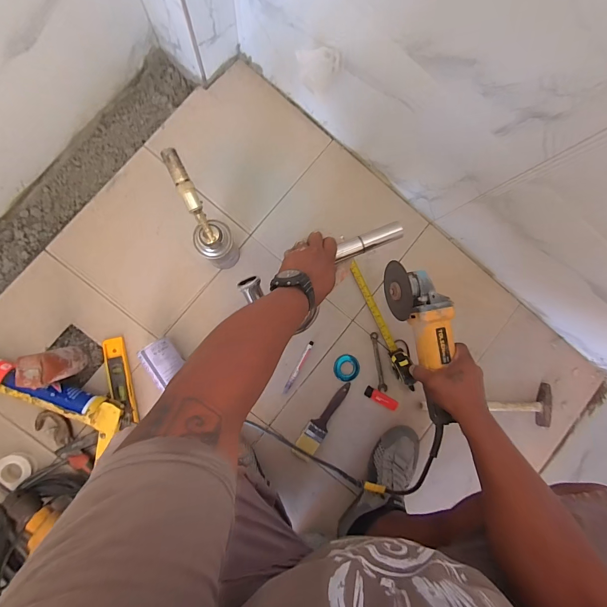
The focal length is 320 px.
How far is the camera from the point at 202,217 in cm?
50.1

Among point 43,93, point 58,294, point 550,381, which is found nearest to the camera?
point 43,93

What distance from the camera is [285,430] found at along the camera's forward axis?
723 millimetres

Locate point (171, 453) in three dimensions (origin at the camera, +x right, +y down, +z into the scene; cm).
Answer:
(-9.0, 10.2, 22.3)

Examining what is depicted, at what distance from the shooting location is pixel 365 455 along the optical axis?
72.3 centimetres

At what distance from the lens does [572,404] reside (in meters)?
0.799

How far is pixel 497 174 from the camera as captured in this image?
52.3cm

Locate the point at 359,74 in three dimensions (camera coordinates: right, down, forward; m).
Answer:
(0.095, -0.390, 0.544)

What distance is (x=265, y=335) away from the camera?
0.384 meters

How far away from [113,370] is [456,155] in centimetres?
77.5

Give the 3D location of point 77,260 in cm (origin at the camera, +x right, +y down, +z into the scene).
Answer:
(-47.0, -9.0, 67.7)

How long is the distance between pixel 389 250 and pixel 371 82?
1.140 ft

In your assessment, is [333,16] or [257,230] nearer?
[333,16]

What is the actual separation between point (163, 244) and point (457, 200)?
2.020ft

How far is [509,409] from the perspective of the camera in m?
0.755

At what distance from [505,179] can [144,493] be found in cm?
61.9

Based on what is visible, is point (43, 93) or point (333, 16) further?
point (43, 93)

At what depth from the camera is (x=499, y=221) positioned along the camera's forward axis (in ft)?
2.016

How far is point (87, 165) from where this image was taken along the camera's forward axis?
27.94 inches

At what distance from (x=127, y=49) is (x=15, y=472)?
0.883 m

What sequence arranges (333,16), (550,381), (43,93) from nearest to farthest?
(333,16), (43,93), (550,381)

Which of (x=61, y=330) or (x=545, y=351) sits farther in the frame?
(x=545, y=351)

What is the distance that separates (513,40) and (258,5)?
0.451 m
